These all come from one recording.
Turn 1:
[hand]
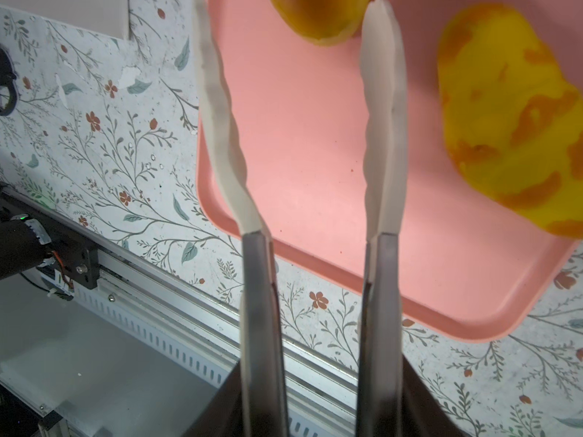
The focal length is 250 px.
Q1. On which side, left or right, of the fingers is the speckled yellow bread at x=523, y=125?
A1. Right

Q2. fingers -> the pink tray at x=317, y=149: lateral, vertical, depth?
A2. 0.002 m left / 0.043 m up / 0.123 m forward

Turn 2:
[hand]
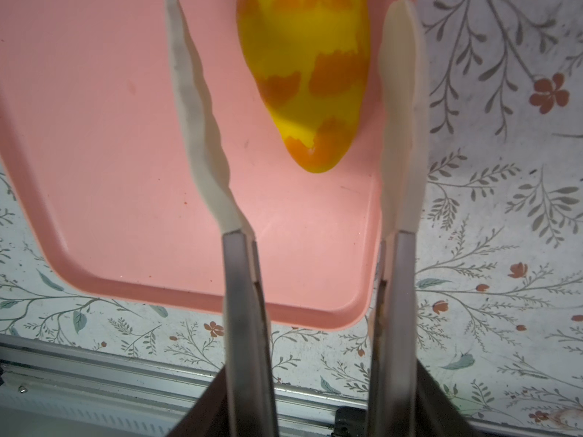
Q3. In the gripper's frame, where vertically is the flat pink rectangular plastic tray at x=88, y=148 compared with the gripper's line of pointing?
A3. 0.046 m up

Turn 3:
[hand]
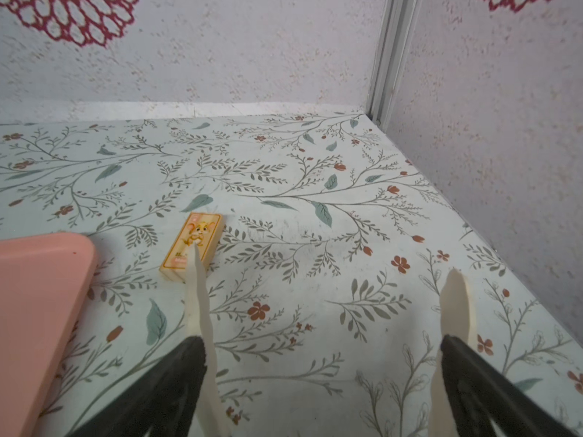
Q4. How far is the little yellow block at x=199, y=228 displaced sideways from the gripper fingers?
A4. 0.105 m left

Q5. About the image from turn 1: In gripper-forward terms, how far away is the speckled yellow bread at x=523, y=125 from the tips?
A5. 0.055 m

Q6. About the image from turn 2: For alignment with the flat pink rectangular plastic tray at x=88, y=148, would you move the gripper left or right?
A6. Left

